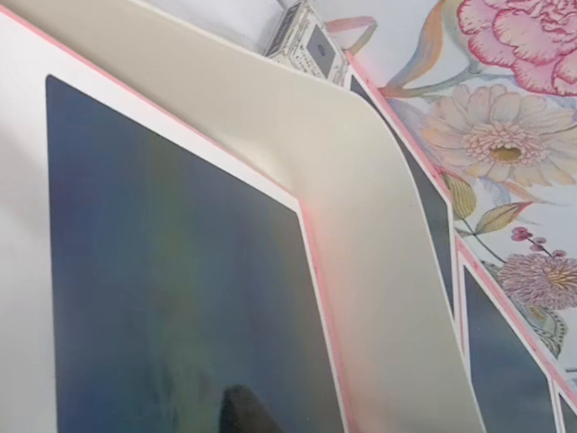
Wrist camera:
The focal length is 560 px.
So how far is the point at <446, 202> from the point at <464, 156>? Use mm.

45mm

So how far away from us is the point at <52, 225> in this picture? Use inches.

4.7in

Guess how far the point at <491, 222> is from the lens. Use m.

0.685m

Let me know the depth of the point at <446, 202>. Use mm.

635mm

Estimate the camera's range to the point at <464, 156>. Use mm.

625mm

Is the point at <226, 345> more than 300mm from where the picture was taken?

nope

